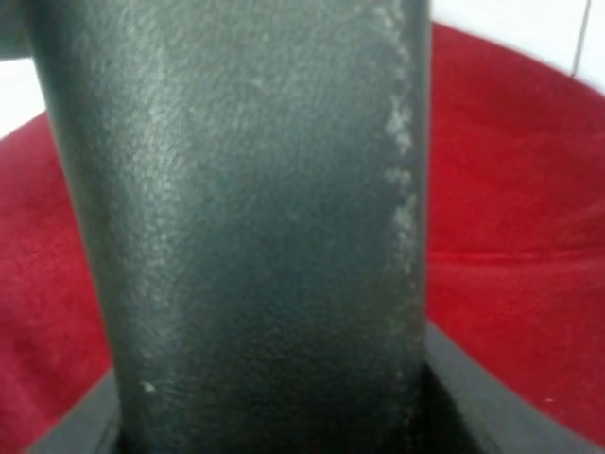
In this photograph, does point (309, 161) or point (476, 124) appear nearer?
point (309, 161)

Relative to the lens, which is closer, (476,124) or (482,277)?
(482,277)

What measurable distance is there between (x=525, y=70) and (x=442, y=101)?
0.238ft

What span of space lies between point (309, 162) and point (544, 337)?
310 millimetres

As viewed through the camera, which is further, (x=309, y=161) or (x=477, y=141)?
(x=477, y=141)

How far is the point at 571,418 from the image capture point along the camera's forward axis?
1.038 ft

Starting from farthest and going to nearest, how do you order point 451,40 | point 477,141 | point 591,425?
1. point 451,40
2. point 477,141
3. point 591,425

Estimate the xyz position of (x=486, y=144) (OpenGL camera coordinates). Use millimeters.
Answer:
(135, 72, -442)

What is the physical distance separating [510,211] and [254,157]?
35.7 cm

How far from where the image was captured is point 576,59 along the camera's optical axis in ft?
1.56

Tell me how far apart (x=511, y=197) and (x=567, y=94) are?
11.1 centimetres

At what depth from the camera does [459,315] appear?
0.37m

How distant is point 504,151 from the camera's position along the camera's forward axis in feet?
1.43

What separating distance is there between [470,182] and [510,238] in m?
0.06

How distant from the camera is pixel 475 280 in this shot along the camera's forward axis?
1.242 feet

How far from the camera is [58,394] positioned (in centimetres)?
38.8

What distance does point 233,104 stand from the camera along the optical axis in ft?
0.25

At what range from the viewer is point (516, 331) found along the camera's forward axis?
1.156ft

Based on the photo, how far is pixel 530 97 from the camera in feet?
1.51

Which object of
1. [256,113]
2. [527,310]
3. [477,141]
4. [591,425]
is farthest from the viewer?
[477,141]

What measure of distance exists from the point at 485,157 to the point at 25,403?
0.36 meters

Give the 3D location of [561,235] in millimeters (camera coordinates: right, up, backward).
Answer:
(167, 3, -385)

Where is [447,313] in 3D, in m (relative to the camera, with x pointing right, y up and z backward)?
(0.088, -0.047, -0.369)
